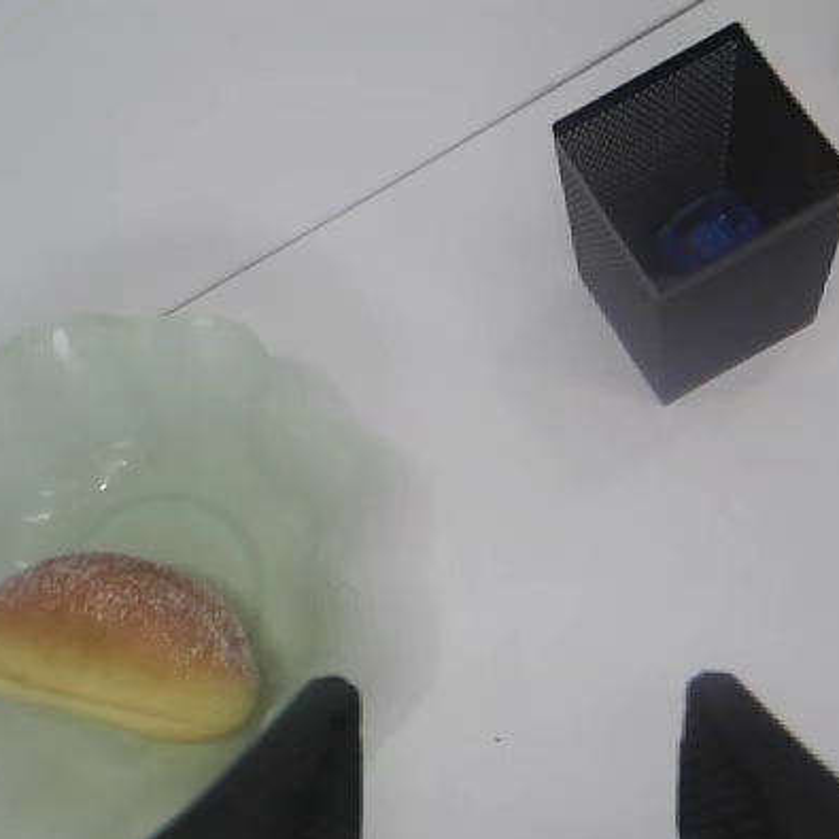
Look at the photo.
Taken left-right from the claw, the bread is located 142 millimetres to the left.
The fingertips would come level with the plate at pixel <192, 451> after a forward move of 313 millimetres.
Lining up the fingers on the pen holder at pixel <706, 192> means moving them 81 millimetres to the right and 27 millimetres up.
